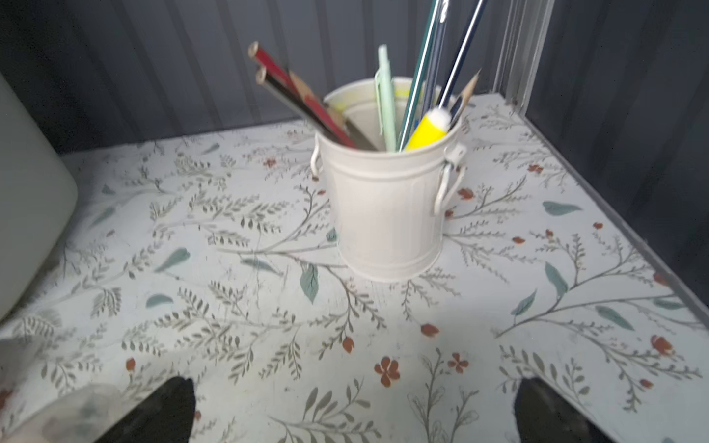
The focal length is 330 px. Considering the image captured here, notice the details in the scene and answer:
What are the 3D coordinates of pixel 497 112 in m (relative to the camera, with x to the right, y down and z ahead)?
(0.179, -0.129, 0.407)

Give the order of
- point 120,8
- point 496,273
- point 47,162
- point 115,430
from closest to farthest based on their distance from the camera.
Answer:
point 115,430
point 496,273
point 47,162
point 120,8

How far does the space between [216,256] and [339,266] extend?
0.11 meters

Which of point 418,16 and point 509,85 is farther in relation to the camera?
point 509,85

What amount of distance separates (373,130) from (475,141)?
170 millimetres

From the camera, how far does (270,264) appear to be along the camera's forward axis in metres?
0.28

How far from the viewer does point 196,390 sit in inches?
8.74

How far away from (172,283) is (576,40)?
0.47m

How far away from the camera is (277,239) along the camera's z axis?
0.996 feet

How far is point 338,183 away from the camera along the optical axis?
0.694ft

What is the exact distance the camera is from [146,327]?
25.7cm

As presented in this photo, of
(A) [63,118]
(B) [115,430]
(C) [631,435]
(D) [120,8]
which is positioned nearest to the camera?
(B) [115,430]

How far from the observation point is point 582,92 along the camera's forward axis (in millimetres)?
359

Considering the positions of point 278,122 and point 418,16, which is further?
point 278,122

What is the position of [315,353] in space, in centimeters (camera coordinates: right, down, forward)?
(-2.7, 8.4, 23.1)

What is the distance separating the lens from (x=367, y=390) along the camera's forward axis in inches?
8.34

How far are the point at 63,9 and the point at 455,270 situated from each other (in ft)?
1.61

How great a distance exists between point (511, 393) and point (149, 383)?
23.5cm

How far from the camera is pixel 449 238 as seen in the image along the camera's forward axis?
28.5 centimetres

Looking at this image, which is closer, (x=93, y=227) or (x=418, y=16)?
(x=93, y=227)

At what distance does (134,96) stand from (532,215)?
495 millimetres

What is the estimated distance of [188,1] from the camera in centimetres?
37.0

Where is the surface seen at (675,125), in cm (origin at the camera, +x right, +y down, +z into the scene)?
(26.3, -7.4, 26.6)
